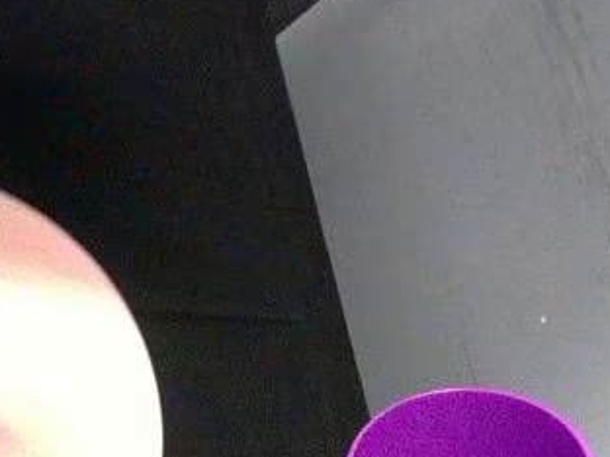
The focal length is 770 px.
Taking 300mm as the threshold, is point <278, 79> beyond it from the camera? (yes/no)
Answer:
yes
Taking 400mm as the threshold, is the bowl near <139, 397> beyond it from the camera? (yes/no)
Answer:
no
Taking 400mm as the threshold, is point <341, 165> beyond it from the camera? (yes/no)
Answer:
yes
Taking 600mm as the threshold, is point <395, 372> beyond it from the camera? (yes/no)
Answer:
yes
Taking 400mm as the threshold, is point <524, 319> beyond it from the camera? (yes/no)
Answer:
yes
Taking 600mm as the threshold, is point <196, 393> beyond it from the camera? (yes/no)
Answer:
no
